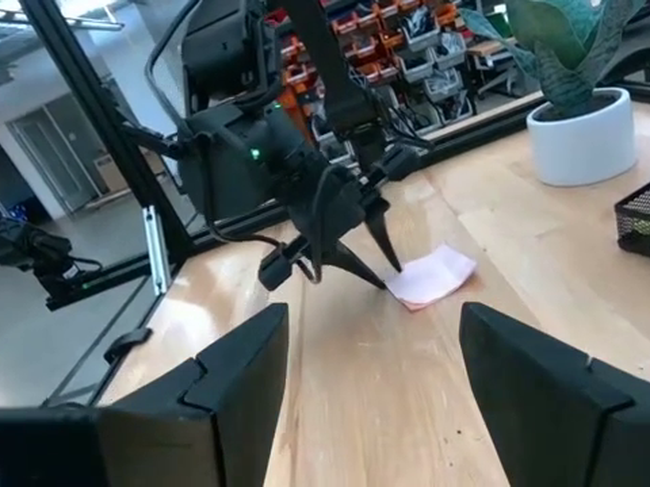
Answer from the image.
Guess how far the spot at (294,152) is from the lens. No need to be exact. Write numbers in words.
Fourteen inches
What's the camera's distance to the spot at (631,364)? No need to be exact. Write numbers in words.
Ten inches
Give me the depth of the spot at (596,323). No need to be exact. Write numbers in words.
Eleven inches
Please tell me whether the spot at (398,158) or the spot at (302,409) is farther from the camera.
The spot at (398,158)
